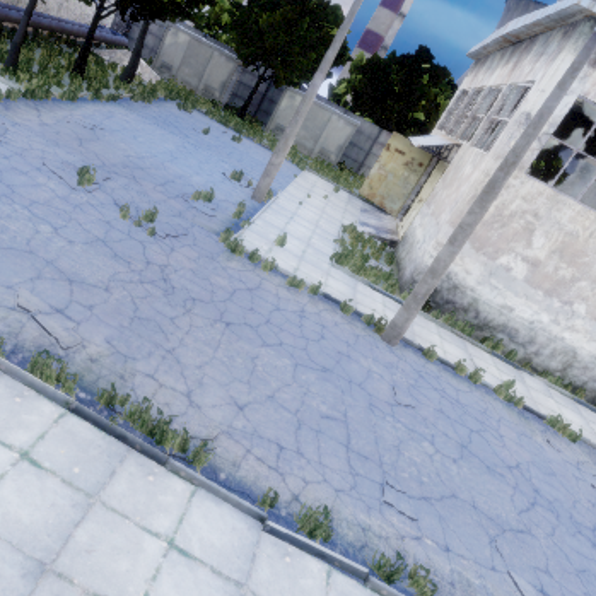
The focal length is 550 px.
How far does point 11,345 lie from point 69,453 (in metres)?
2.04

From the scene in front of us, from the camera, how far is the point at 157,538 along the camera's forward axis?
6334 millimetres

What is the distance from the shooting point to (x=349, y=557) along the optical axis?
7.73 metres

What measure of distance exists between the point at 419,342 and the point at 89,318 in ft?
33.4

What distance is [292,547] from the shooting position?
24.1 feet

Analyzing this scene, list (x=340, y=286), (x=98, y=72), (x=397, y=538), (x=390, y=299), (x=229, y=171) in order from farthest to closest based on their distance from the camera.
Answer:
(x=98, y=72), (x=229, y=171), (x=390, y=299), (x=340, y=286), (x=397, y=538)

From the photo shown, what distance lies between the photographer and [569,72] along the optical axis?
1244 centimetres

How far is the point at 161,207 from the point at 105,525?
10.6 m

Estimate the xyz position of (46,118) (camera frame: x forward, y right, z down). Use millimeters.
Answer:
(16843, -8259, -5900)

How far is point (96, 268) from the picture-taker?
1058 cm

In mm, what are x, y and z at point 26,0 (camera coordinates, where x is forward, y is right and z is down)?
(26387, -14232, -15571)

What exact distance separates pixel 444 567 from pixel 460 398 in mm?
6254

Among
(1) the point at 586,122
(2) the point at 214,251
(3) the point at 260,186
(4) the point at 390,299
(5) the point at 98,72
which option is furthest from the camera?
(1) the point at 586,122

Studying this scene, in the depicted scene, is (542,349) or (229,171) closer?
(542,349)

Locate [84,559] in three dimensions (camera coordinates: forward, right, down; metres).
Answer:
(5.66, -2.24, 2.69)

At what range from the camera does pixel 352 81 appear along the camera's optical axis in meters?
46.2

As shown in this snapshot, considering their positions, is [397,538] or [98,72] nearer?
[397,538]

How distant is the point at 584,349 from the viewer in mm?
19162

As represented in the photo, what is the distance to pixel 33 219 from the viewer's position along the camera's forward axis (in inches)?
430

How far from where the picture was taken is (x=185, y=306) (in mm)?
11148

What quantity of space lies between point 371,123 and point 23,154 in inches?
1178

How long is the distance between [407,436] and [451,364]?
5.04 m

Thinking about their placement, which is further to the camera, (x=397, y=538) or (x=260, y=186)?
(x=260, y=186)
